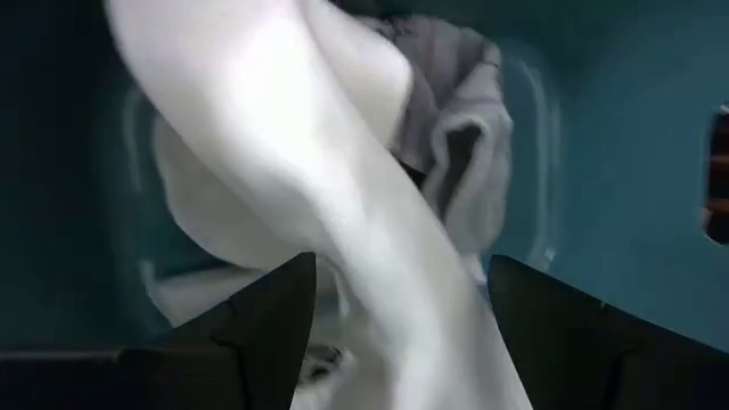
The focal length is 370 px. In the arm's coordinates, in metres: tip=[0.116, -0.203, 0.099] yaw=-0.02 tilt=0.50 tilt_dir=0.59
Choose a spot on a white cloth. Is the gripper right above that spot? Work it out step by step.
White cloth: pixel (343, 194)
Where the gripper would land: (401, 272)
Gap right in the picture: about -0.017 m
Gap up in the picture: about 0.024 m
Picture right, in the arm's axes = (cos(yaw), sin(yaw)) = (cos(-0.02), sin(-0.02)) = (1.000, -0.020)
Picture up, in the arm's axes = (-sin(yaw), cos(yaw)) = (0.020, 1.000)
Move = gap right * picture right + gap up * picture up = -0.017 * (1.000, -0.020) + 0.024 * (0.020, 1.000) = (-0.017, 0.024) m
New position = tip + move = (0.116, -0.203) + (-0.017, 0.024) = (0.099, -0.179) m
Distance to move = sqrt((-0.017)^2 + 0.024^2) = 0.029 m
Lined up (within 0.02 m)? 0.029 >= 0.02, so no
